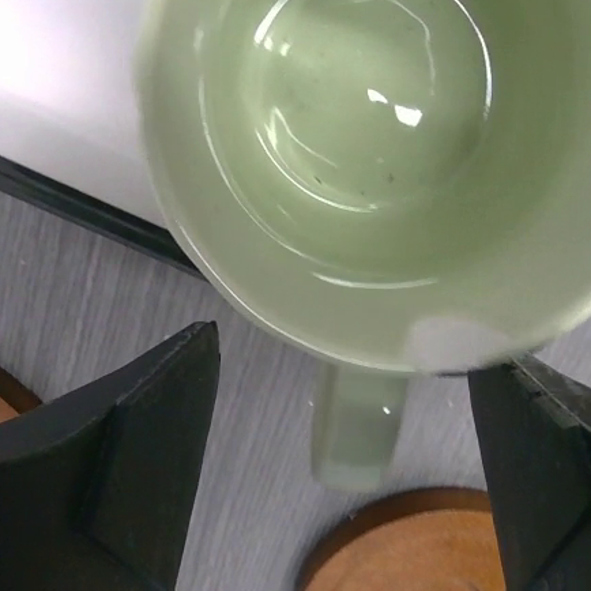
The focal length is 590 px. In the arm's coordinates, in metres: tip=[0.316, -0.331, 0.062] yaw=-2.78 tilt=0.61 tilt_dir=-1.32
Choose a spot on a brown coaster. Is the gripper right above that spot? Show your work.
Brown coaster: at (413, 544)
Going straight down, the gripper lands at: (333, 288)
Gap right in the picture: about 0.027 m
Gap up in the picture: about -0.097 m
Picture right, in the arm's axes = (cos(yaw), sin(yaw)) = (cos(-2.78), sin(-2.78)) = (-0.935, -0.354)
Picture up, in the arm's axes = (-sin(yaw), cos(yaw)) = (0.354, -0.935)
Move = gap right * picture right + gap up * picture up = 0.027 * (-0.935, -0.354) + (-0.097) * (0.354, -0.935) = (-0.060, 0.081) m
New position = tip + move = (0.316, -0.331) + (-0.060, 0.081) = (0.256, -0.250) m
Length of the move = sqrt((-0.060)^2 + 0.081^2) = 0.101 m
Lined up (within 0.02 m)? 0.101 >= 0.02, so no
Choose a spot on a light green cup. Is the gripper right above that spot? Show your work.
Light green cup: at (429, 100)
Going straight down, the gripper lands at: (333, 288)
Gap right in the picture: about 0.024 m
Gap up in the picture: about 0.058 m
Picture right, in the arm's axes = (cos(yaw), sin(yaw)) = (cos(-2.78), sin(-2.78)) = (-0.935, -0.354)
Picture up, in the arm's axes = (-sin(yaw), cos(yaw)) = (0.354, -0.935)
Move = gap right * picture right + gap up * picture up = 0.024 * (-0.935, -0.354) + 0.058 * (0.354, -0.935) = (-0.002, -0.063) m
New position = tip + move = (0.316, -0.331) + (-0.002, -0.063) = (0.314, -0.394) m
Length of the move = sqrt((-0.002)^2 + (-0.063)^2) = 0.063 m
Lined up (within 0.02 m)? 0.063 >= 0.02, so no
